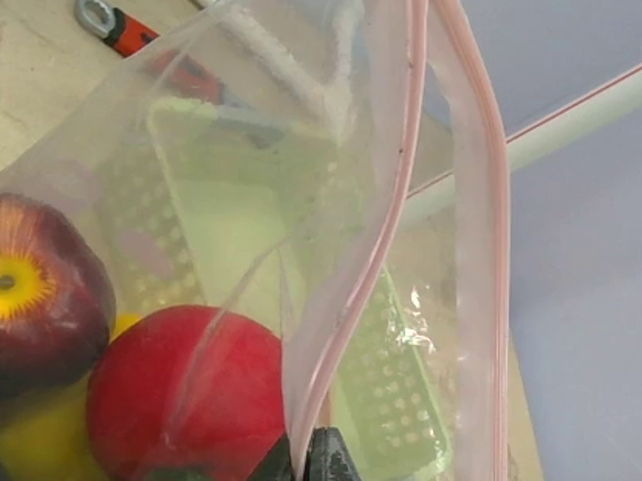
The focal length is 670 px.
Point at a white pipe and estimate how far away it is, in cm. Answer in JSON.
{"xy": [576, 115], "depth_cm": 45.5}
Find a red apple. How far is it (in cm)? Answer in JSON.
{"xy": [184, 399], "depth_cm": 20.5}
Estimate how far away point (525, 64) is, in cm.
92.9
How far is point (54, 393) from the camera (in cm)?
21.8
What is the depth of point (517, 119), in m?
1.041
